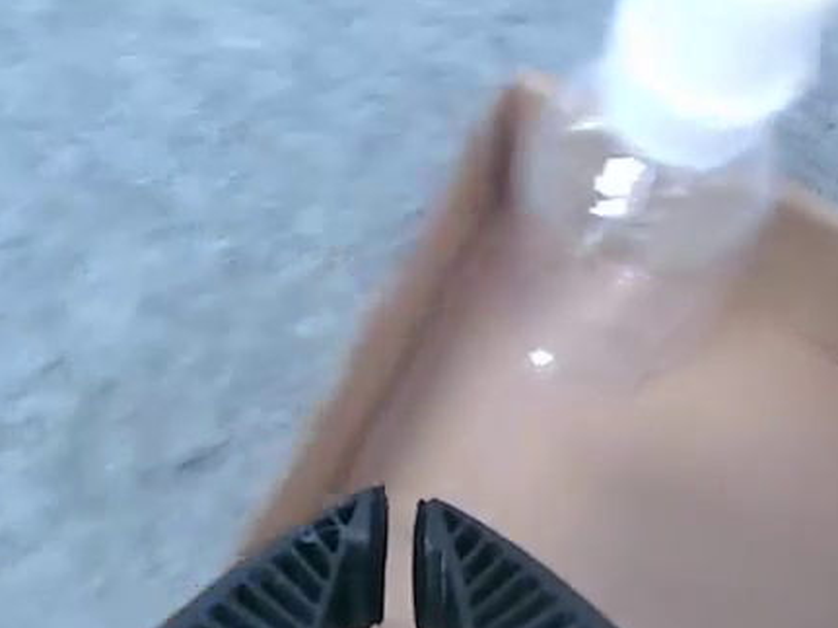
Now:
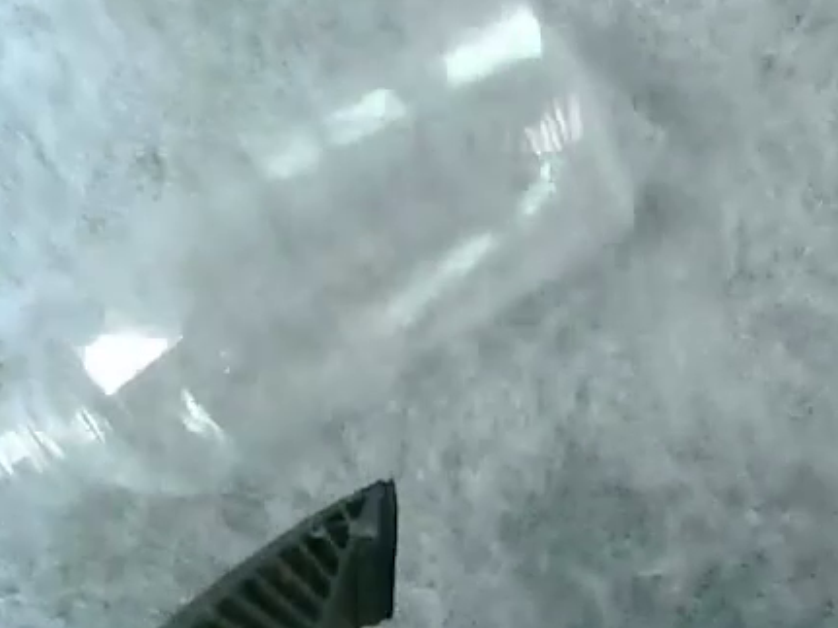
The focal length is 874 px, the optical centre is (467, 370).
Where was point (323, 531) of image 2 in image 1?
on the gripper
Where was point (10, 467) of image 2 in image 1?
out of view
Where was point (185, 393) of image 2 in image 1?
out of view
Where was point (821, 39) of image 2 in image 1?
out of view
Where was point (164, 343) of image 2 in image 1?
out of view
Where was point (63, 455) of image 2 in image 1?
out of view
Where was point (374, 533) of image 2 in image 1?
on the gripper
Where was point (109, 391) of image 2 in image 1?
out of view
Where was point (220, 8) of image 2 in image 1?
out of view
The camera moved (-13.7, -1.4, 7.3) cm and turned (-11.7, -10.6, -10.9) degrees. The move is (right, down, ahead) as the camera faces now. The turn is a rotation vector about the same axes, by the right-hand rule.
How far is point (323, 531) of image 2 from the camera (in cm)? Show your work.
In image 1: it moves with the camera, so can't triangulate
Depth by eye ≈ 11.7 cm
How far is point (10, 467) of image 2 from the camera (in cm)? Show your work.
In image 1: out of view, so can't triangulate
Depth by eye ≈ 16.6 cm
